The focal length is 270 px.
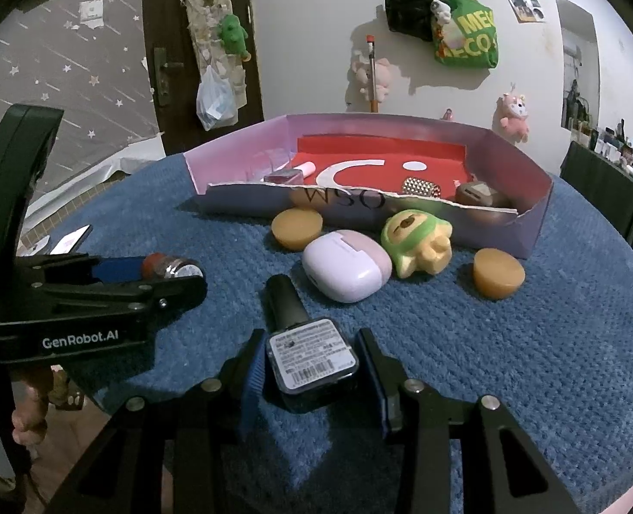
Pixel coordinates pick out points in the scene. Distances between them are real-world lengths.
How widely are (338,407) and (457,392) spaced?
5.5 centimetres

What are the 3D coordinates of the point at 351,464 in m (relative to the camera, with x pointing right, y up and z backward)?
(0.014, -0.080, -0.079)

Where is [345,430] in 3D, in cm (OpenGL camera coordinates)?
(1.2, -7.0, -9.1)

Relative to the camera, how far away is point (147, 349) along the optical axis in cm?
12.7

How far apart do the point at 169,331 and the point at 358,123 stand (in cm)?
35.6

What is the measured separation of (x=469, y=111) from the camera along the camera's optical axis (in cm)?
104.6

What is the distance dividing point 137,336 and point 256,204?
15.6 centimetres

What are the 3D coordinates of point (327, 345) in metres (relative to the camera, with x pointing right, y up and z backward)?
(0.004, -0.036, -0.104)

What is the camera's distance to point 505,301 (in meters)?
0.135

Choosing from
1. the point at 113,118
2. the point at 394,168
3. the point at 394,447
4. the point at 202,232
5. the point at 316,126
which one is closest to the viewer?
the point at 394,447

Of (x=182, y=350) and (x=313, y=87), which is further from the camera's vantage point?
(x=313, y=87)

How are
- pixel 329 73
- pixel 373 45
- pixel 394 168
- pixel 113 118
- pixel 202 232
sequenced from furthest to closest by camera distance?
pixel 329 73
pixel 373 45
pixel 113 118
pixel 394 168
pixel 202 232

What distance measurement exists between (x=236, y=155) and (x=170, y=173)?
23.3 cm

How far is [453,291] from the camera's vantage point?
0.147 metres

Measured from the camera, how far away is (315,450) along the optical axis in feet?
0.278

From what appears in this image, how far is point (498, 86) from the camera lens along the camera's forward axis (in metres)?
0.891

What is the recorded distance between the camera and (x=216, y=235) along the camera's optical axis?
0.222m

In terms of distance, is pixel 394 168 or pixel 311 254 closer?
pixel 311 254

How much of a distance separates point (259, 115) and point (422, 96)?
932mm

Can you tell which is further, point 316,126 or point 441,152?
point 316,126

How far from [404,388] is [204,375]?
0.095m

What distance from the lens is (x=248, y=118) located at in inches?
52.03

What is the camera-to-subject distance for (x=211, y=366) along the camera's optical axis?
0.119 metres
